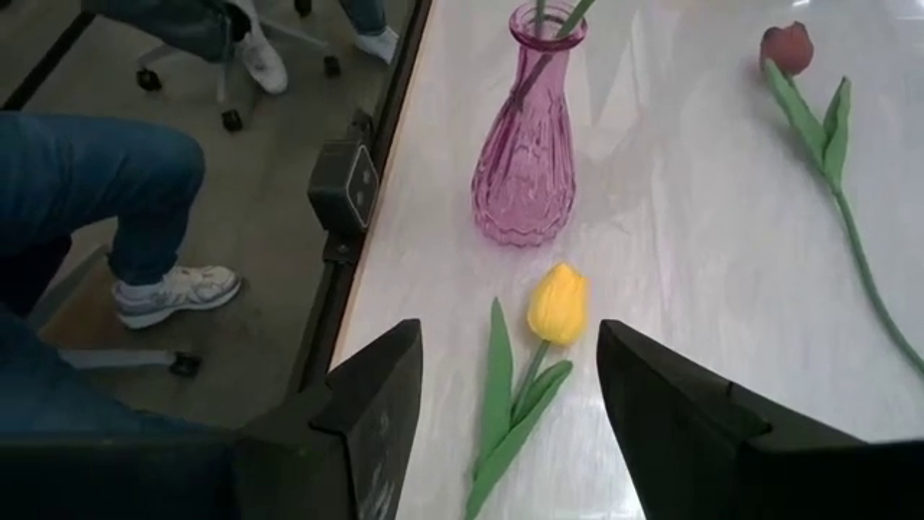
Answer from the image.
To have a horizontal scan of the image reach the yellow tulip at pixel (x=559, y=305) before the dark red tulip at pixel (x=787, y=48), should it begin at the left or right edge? left
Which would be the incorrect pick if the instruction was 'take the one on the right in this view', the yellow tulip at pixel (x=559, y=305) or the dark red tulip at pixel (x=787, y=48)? the yellow tulip
